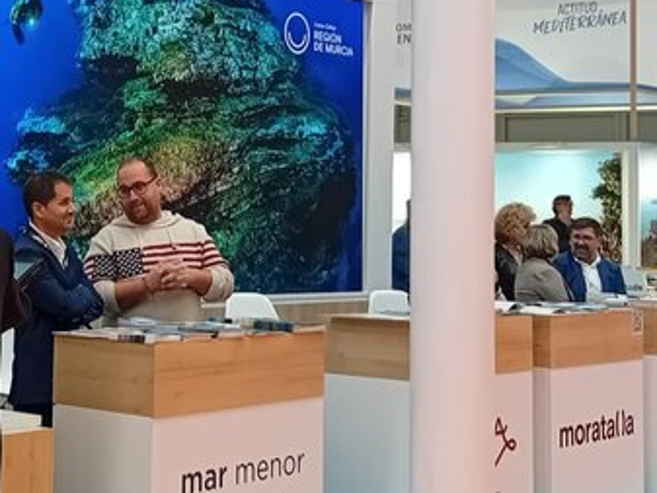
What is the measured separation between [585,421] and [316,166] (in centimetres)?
268

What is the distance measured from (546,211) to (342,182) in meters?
3.76

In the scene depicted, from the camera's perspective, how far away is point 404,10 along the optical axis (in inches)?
456

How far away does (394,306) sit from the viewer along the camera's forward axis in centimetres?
516

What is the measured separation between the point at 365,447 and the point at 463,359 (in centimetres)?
74

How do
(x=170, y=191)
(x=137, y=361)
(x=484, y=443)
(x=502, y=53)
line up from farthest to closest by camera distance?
(x=502, y=53) → (x=170, y=191) → (x=484, y=443) → (x=137, y=361)

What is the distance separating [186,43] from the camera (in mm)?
6639

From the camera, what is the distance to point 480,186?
416 cm

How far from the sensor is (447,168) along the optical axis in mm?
4134

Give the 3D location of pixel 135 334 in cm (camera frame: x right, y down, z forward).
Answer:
(-53, 24, 361)

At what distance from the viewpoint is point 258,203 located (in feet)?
23.2

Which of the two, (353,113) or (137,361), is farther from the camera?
(353,113)

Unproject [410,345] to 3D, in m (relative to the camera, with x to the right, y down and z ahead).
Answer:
(0.26, 0.32, 4.34)

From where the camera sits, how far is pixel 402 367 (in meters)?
4.62

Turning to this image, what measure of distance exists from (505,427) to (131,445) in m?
1.71

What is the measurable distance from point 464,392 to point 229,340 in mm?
819

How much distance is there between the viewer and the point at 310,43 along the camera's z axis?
7.45 metres

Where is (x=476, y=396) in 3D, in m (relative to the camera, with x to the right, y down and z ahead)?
(0.44, 0.46, 4.14)

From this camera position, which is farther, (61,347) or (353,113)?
(353,113)

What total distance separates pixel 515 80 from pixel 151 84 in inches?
176

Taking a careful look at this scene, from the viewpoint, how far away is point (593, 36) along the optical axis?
9.87 meters

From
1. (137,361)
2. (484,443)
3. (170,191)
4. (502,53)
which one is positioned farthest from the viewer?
(502,53)

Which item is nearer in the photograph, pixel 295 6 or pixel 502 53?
pixel 295 6
